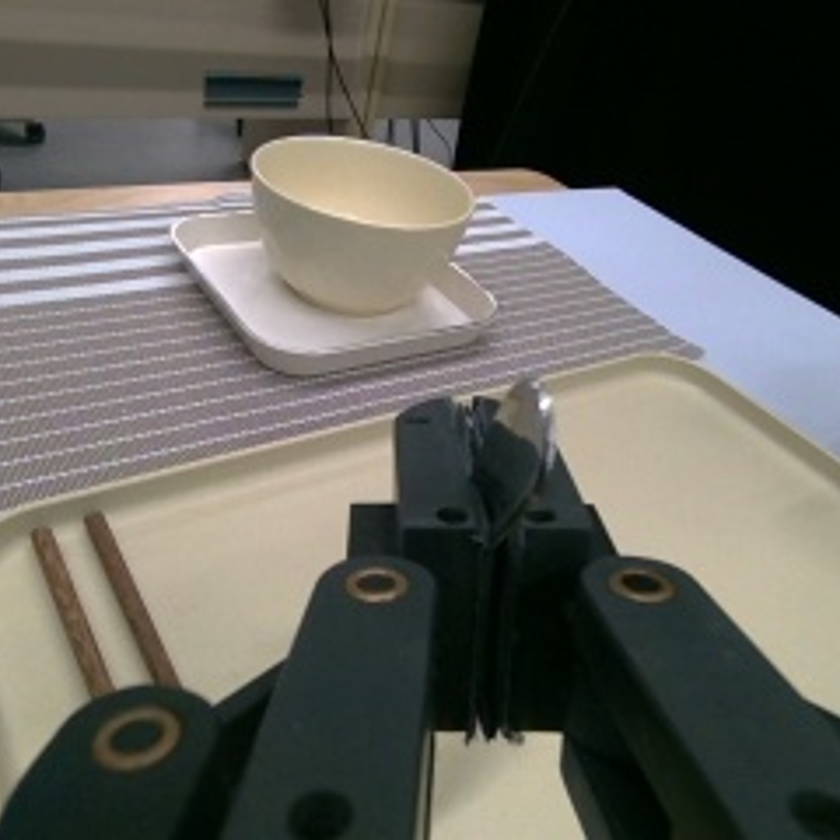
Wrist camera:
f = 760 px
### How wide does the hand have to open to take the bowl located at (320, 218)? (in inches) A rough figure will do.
About 4 in, judging by the image.

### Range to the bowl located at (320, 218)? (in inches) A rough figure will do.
Looks like 14 in.

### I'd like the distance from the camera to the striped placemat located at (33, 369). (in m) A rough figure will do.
Roughly 0.33 m.

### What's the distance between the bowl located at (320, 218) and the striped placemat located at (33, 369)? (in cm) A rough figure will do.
Around 15 cm.

